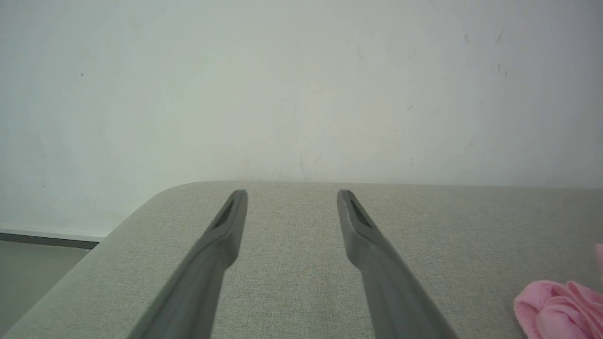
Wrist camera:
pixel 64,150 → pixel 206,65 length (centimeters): 47.5
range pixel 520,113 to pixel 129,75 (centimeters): 85.2
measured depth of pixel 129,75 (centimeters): 49.3
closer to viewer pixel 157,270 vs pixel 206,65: pixel 157,270
